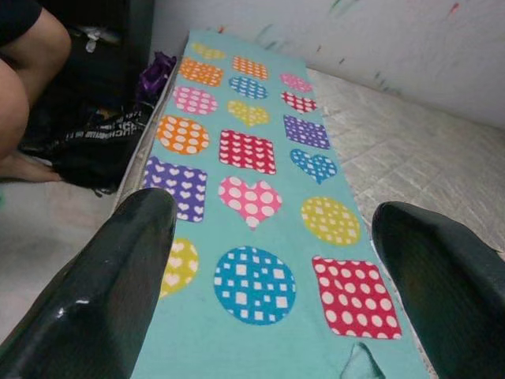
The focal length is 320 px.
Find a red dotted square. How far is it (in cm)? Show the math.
Position in the image: (358, 308)
Opposite edges: (347, 260), (366, 336)
Span in pixels = √((366 − 347)² + (336 − 260)²) = 78 px
Physical span ≈ 13.9 cm
Depth = focal length × physical span ÷ span in pixels = 320 × 13.9 ÷ 78 = 57.0 cm
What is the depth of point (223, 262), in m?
0.512
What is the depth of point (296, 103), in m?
1.034
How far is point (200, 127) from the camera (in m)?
0.759
